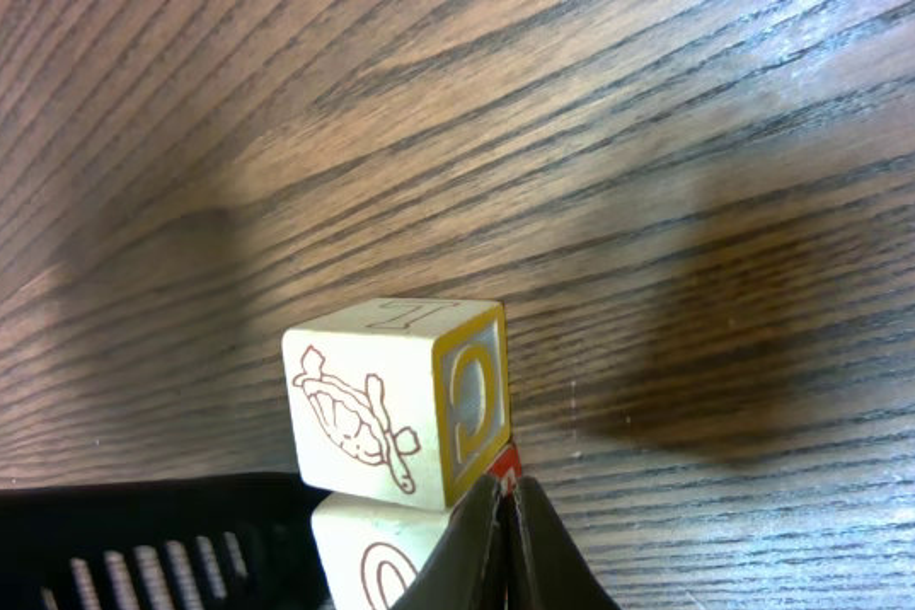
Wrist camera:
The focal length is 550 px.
Relative to the gripper's current aim, how far over and up or down is the block at (396,363)? Measure in m. Answer: 0.017m to the left; 0.026m up
